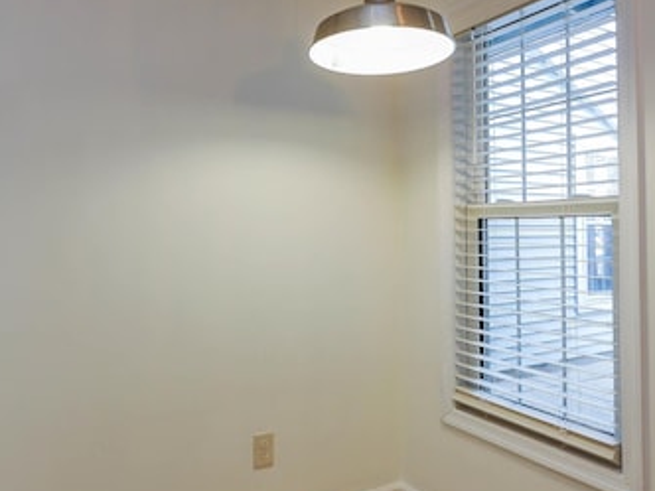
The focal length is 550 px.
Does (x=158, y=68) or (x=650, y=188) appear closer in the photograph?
(x=650, y=188)

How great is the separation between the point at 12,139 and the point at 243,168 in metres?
0.80

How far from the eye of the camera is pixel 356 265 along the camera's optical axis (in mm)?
2409

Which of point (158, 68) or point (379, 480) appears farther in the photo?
point (379, 480)

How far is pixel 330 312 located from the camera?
7.69 feet

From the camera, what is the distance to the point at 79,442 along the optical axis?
1.83 meters

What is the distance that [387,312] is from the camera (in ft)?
8.21

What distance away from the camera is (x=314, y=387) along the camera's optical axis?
2306 mm

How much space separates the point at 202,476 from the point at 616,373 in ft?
4.83

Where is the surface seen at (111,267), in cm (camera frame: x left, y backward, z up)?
(76, -188, -8)

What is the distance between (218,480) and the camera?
209cm

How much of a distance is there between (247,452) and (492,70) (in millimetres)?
1761

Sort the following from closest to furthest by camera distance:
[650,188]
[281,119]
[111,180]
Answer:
[650,188]
[111,180]
[281,119]

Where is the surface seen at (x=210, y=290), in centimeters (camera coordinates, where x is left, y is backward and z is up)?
(45, -207, -17)

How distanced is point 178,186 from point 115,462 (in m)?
1.01

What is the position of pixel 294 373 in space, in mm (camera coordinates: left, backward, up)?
(139, -2258, -530)

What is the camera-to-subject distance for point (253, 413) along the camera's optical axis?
7.10 feet

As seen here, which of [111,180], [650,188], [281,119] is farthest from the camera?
[281,119]

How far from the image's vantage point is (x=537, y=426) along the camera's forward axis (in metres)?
1.92

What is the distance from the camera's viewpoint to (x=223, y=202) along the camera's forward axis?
2090 mm

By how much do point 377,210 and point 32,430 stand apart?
1.59 m

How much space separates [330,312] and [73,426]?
107 cm

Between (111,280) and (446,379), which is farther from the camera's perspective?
(446,379)
